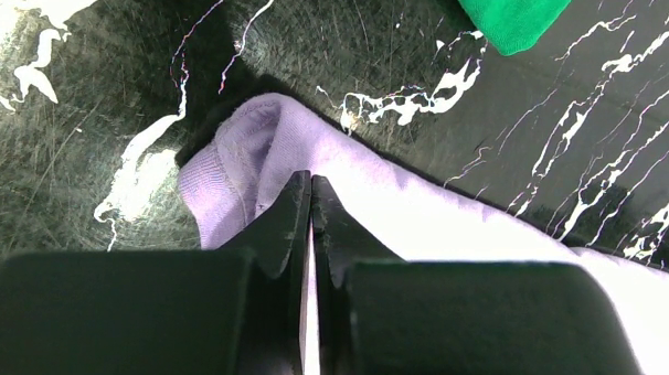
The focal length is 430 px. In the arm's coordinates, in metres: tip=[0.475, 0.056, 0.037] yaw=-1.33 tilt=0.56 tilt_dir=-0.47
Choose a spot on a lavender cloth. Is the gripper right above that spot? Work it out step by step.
Lavender cloth: at (273, 137)
Going straight down, the gripper lands at: (289, 154)
Offset right in the picture ≈ -0.011 m
Offset up in the picture ≈ 0.016 m
Picture right, in the arm's axes = (cos(yaw), sin(yaw)) = (cos(-1.33), sin(-1.33)) = (0.238, -0.971)
Picture up, in the arm's axes = (-sin(yaw), cos(yaw)) = (0.971, 0.238)
Move = offset right * picture right + offset up * picture up = -0.011 * (0.238, -0.971) + 0.016 * (0.971, 0.238) = (0.013, 0.014) m
Target = tip + move = (0.475, 0.056) + (0.013, 0.014) = (0.488, 0.070) m
Length of the move = sqrt(0.013^2 + 0.014^2) = 0.019 m
Lined up (within 0.02 m)? 0.019 < 0.02, so yes
